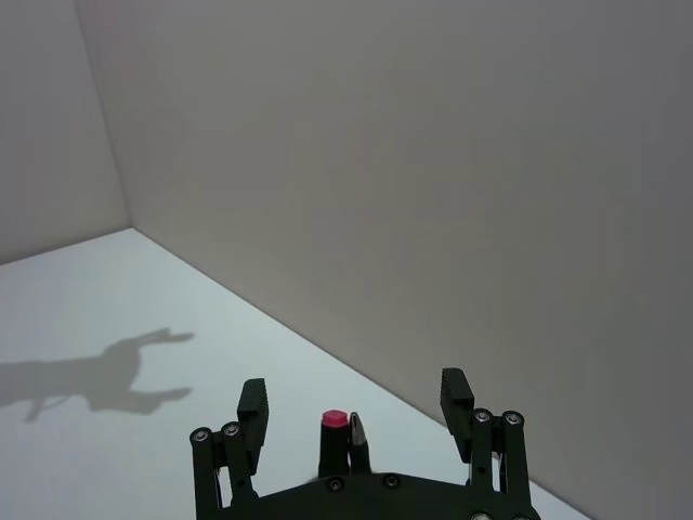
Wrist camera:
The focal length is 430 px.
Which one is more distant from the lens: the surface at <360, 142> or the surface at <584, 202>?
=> The surface at <360, 142> is farther.
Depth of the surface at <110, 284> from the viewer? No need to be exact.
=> Close to 64 cm.
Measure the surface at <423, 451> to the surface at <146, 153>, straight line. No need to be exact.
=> My estimate is 59 cm.
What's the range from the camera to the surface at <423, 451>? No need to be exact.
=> 38 cm or so.
